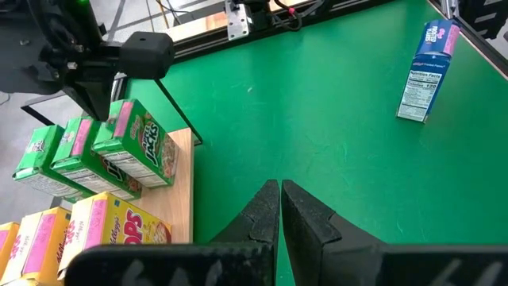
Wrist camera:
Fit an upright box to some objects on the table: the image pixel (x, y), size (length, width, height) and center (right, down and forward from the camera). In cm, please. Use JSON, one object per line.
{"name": "blue cereal box", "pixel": [431, 61], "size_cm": [7.2, 4.0, 12.7], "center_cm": [24.3, -9.3, 36.4]}

